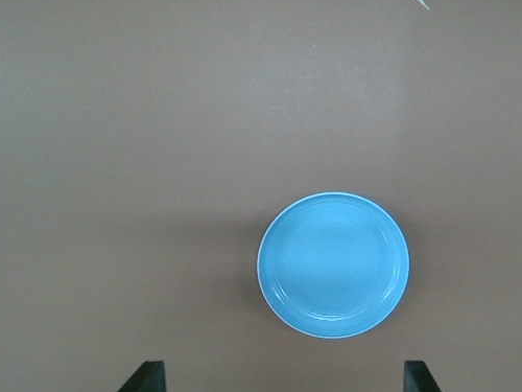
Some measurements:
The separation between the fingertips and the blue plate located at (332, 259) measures 14.8 inches.
